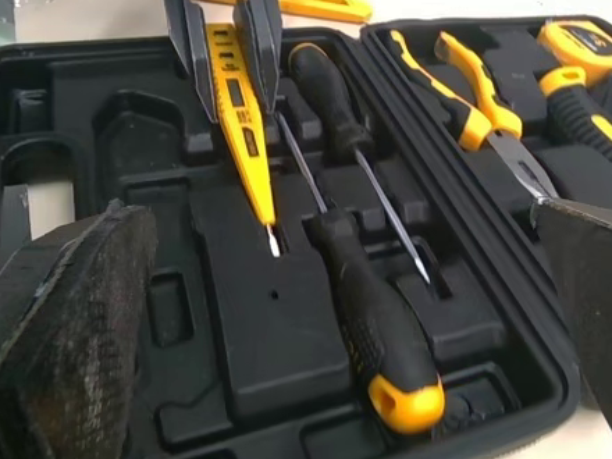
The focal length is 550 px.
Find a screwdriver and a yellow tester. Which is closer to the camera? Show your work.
Screwdriver: pixel (319, 81), depth ≈ 27.7 cm
Yellow tester: pixel (242, 124), depth ≈ 24.3 cm
Depths: 24.3 < 27.7
Answer: yellow tester
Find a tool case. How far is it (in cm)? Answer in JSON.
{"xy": [248, 402], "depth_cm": 16.8}
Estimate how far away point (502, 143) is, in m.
0.264
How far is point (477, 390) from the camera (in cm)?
18.6
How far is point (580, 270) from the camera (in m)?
0.085
